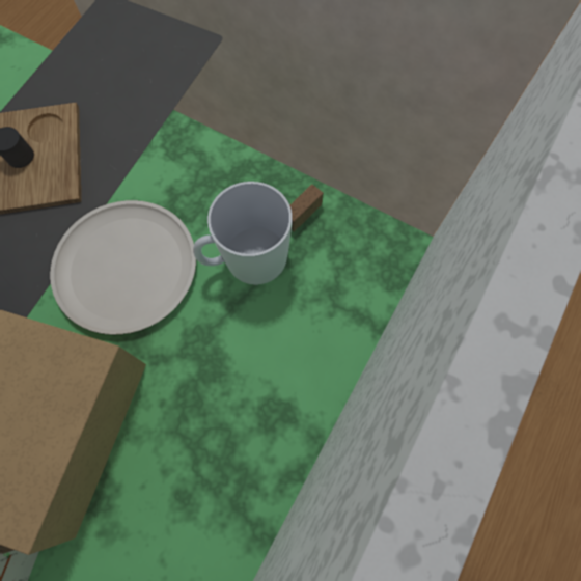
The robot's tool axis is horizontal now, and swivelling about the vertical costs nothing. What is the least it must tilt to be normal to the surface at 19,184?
~90 deg
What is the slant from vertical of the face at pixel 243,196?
~3 deg
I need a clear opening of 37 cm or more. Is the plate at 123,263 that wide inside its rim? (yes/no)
no
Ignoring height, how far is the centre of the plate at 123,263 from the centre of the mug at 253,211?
~17 cm
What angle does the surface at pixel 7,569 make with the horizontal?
~90 deg
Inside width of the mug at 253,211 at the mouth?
~9 cm
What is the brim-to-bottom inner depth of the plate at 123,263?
~1 cm
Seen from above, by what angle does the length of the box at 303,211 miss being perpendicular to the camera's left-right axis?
~43 deg
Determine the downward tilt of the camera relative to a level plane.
~70 deg
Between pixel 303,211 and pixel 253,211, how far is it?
~7 cm
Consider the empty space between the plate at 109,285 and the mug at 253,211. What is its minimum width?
~2 cm
